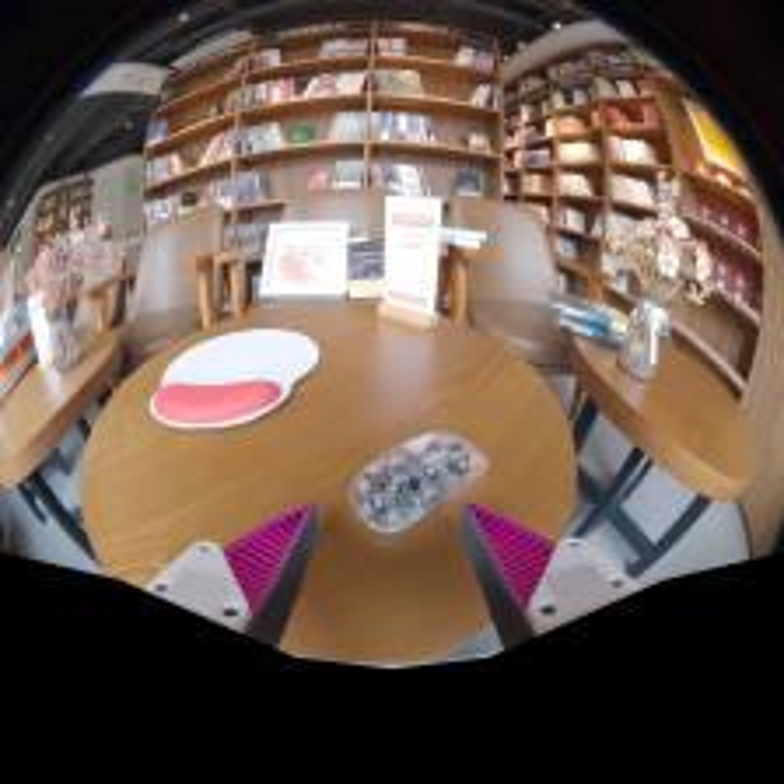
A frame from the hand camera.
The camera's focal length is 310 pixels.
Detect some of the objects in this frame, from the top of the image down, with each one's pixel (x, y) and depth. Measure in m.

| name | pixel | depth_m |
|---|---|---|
| book | [477, 141] | 1.495 |
| book | [348, 173] | 1.576 |
| book | [316, 180] | 1.762 |
| book | [467, 183] | 1.724 |
| brown leather chair | [362, 211] | 1.014 |
| white sign with wooden base | [411, 225] | 0.451 |
| white framed picture | [302, 260] | 0.963 |
| book | [365, 267] | 0.978 |
| brown leather chair | [512, 292] | 1.102 |
| brown leather chair | [162, 306] | 0.967 |
| book | [575, 327] | 0.550 |
| white red mouse pad | [243, 376] | 0.356 |

